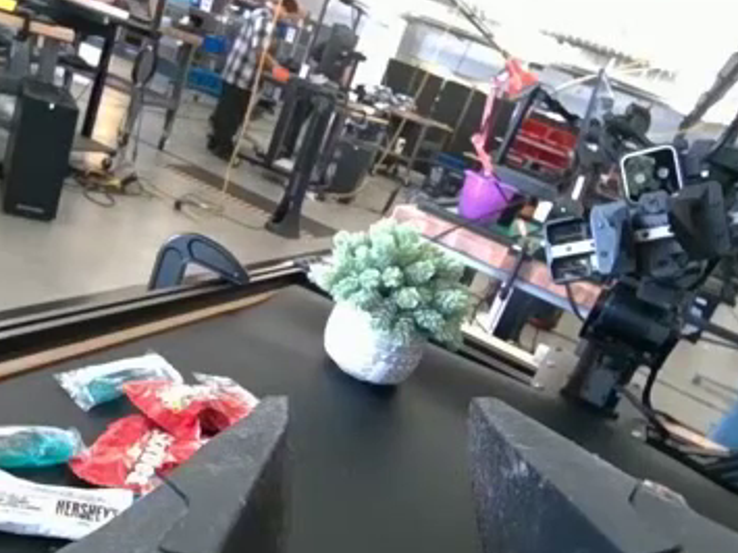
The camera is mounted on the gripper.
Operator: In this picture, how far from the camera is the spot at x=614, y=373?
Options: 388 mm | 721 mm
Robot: 721 mm
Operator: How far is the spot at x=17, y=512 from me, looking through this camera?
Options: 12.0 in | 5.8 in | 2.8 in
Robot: 12.0 in
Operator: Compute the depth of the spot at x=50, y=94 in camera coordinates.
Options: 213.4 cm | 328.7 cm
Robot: 328.7 cm
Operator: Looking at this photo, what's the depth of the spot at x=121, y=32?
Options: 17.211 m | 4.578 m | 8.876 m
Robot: 4.578 m
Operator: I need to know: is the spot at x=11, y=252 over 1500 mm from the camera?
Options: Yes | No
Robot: Yes
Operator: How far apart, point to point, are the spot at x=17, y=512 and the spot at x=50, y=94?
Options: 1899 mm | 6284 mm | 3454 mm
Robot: 3454 mm
